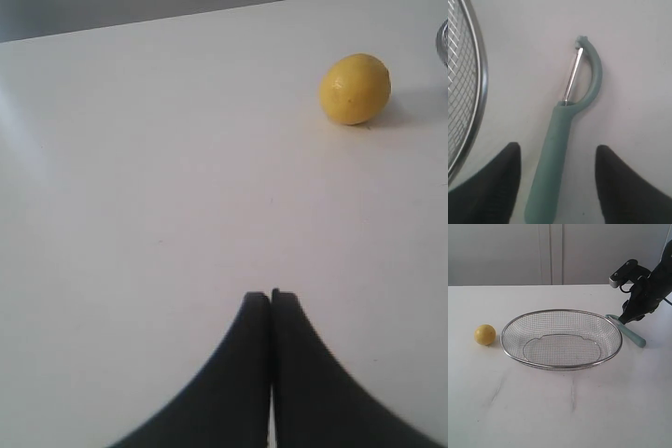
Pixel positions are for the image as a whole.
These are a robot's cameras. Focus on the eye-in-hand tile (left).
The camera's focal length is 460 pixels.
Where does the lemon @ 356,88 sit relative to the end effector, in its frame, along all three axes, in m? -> 0.073 metres to the right; 0.028 metres up; 0.281 metres forward
